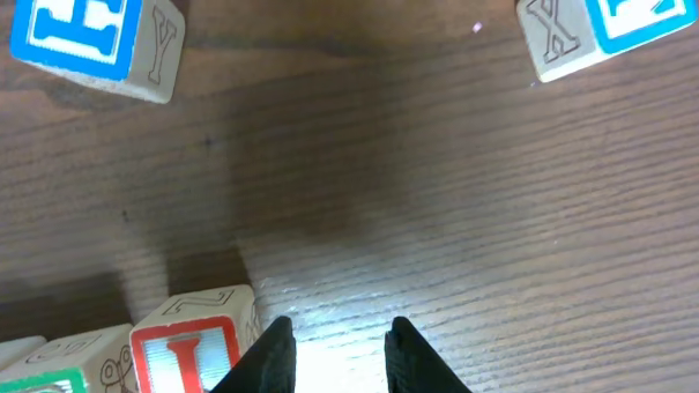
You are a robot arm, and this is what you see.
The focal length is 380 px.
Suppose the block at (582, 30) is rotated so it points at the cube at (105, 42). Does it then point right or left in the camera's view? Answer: left
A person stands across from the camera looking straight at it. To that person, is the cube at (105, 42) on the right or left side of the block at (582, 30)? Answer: right
